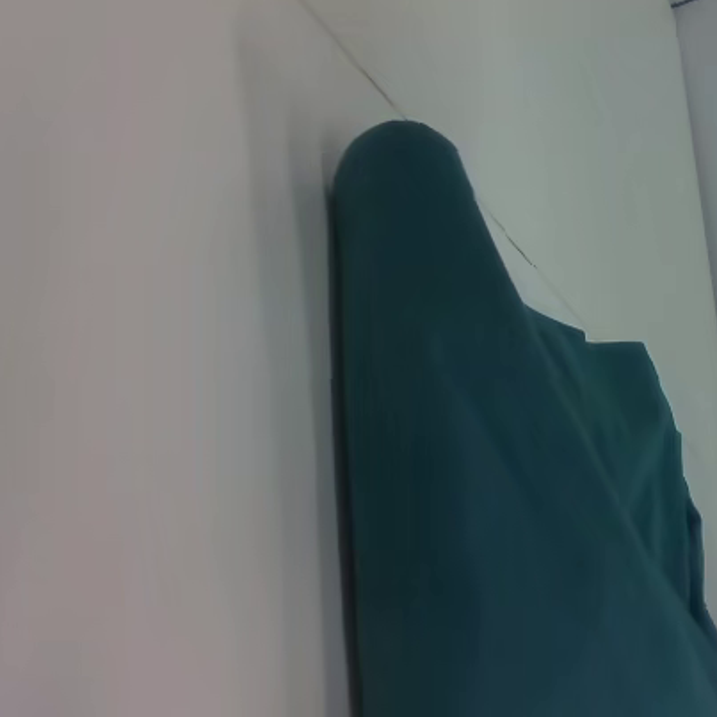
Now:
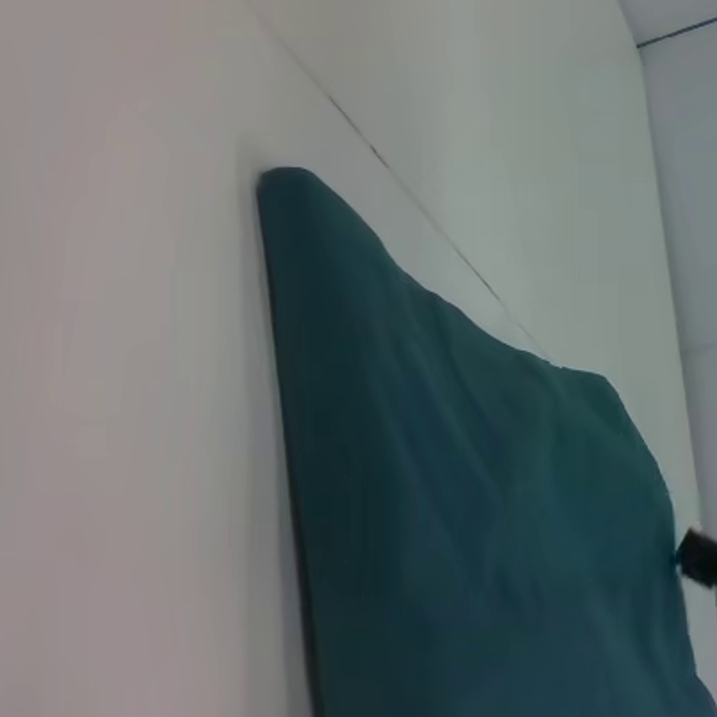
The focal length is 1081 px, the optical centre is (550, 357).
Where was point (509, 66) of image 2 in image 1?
[542, 33]
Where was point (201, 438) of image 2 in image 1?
[249, 409]
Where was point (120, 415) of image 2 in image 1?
[171, 388]
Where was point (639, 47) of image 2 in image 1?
[673, 7]
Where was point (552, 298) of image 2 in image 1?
[587, 265]
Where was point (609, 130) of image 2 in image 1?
[643, 94]
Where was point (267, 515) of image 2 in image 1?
[313, 482]
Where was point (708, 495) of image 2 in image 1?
out of view
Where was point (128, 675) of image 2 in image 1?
[186, 635]
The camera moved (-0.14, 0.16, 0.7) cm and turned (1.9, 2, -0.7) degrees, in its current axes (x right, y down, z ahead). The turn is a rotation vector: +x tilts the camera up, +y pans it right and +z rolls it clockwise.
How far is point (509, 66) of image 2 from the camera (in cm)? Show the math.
Match in image 1: (542, 33)
Lens distortion: small
Corrected for the turn = (542, 33) rotated by (-1.9, -2, 0.7) degrees = (508, 71)
Disparity in y = 71 − 66 = 5 px, too small to triangulate
Estimated depth ≈ 69.4 cm
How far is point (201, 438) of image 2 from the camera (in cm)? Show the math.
Match in image 1: (249, 409)
Lens distortion: small
Corrected for the turn = (249, 409) rotated by (-1.9, -2, 0.7) degrees = (206, 442)
Disparity in x = 206 − 201 = 5 px, too small to triangulate
Estimated depth ≈ 30.0 cm
